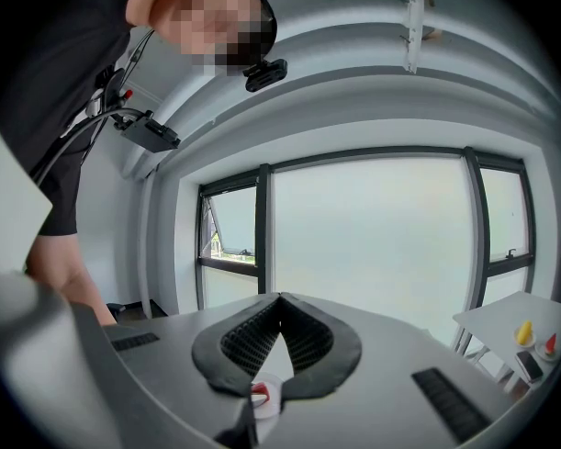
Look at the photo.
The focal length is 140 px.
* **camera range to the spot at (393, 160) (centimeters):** 76
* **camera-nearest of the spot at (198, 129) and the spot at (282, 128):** spot at (282, 128)
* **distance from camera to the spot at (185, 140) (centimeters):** 106
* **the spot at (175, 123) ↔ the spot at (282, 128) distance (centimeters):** 83
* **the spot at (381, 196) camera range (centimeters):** 80
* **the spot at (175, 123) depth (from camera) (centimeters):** 76
